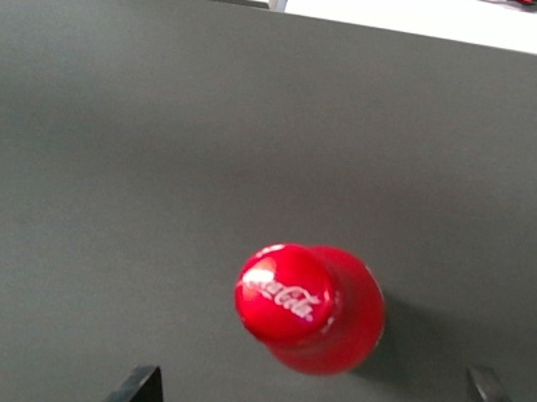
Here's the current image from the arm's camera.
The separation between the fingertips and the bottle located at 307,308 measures three centimetres.
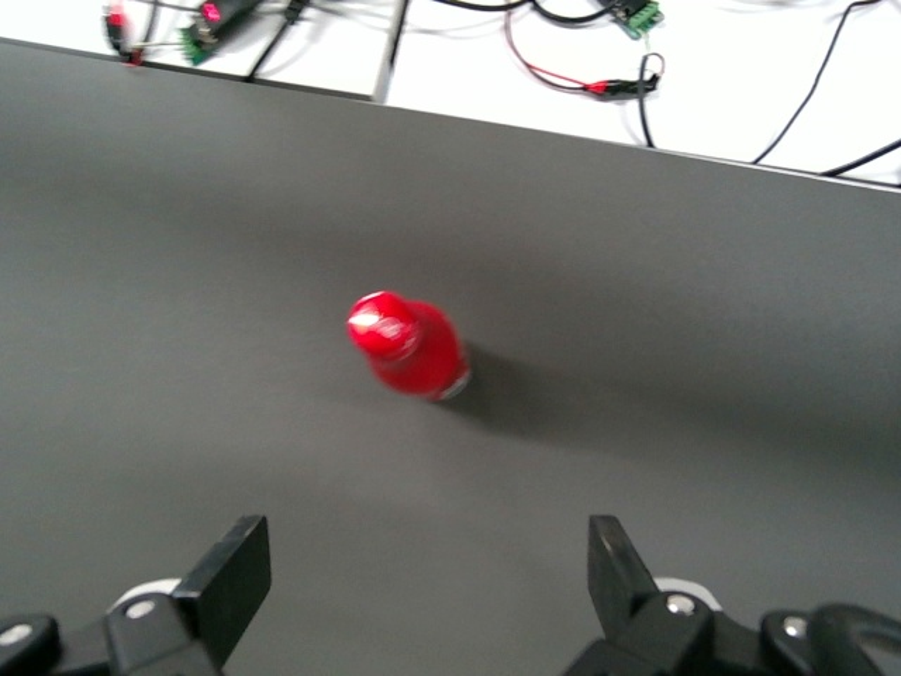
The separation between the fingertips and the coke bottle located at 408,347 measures ten centimetres.
